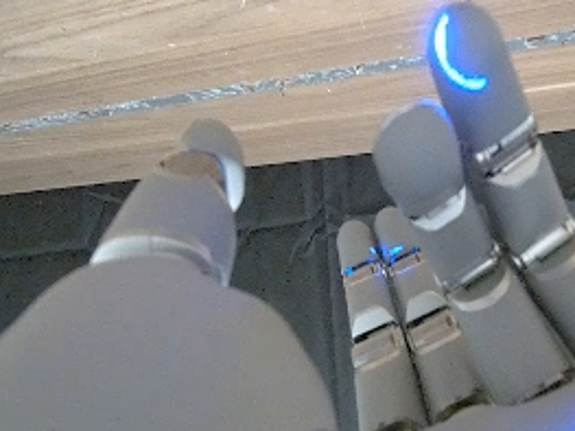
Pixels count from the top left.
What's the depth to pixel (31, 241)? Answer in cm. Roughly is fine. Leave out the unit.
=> 90
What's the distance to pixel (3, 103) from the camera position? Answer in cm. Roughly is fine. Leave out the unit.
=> 41
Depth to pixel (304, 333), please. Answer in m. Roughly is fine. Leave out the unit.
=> 0.65
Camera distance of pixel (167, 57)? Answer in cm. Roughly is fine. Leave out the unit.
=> 32
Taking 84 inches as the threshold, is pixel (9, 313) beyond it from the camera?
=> nope
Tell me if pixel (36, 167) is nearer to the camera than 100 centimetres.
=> yep
